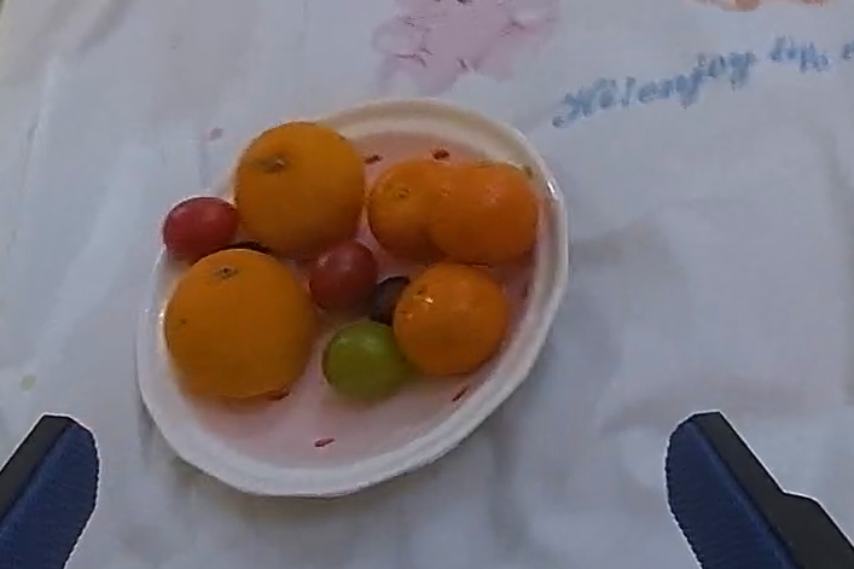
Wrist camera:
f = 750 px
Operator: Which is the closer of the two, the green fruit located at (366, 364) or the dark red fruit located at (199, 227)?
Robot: the green fruit
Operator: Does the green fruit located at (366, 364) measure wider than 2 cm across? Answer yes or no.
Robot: yes
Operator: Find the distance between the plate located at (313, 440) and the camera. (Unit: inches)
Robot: approximately 11.4 in
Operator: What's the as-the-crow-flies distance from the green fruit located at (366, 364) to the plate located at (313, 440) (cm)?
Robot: approximately 4.0 cm
